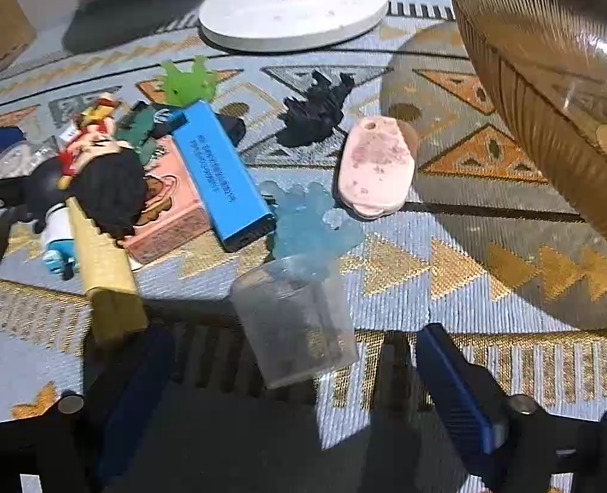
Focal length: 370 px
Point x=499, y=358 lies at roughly 12.5 centimeters from the camera.
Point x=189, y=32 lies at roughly 26.9 centimeters from the camera.
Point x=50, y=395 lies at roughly 13.3 centimeters from the camera.
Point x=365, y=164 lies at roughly 16.2 centimeters from the camera.
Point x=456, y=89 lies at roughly 19.8 centimeters from the camera.
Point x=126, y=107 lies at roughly 22.6 centimeters from the camera.
